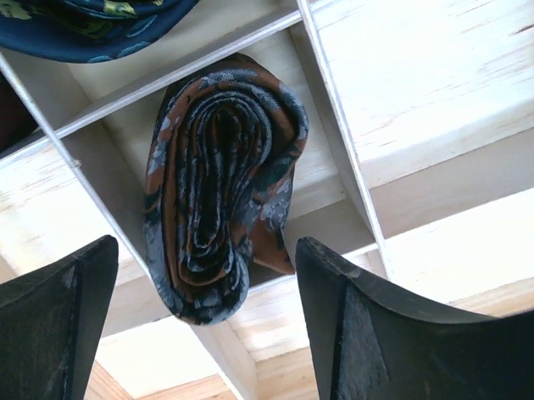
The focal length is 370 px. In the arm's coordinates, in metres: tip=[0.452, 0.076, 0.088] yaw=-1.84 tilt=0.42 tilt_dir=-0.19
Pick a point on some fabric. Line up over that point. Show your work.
Fabric: pixel (232, 120)
Spot straight below the gripper: (208, 216)
Gap right in the picture ~ 0.011 m
Gap up in the picture ~ 0.044 m
Picture right, in the arm's axes = (cos(yaw), sin(yaw)) = (cos(-1.84), sin(-1.84)) = (-0.266, -0.964)
Picture up, in the arm's axes = (-sin(yaw), cos(yaw)) = (0.964, -0.266)
Move = gap right * picture right + gap up * picture up = 0.011 * (-0.266, -0.964) + 0.044 * (0.964, -0.266) = (0.039, -0.022) m
Target = tip + move = (0.452, 0.076) + (0.039, -0.022) = (0.491, 0.054) m
Length of the move = sqrt(0.039**2 + (-0.022)**2) = 0.045 m
Lined up before the move (within 0.02 m)? 0.045 >= 0.02, so no
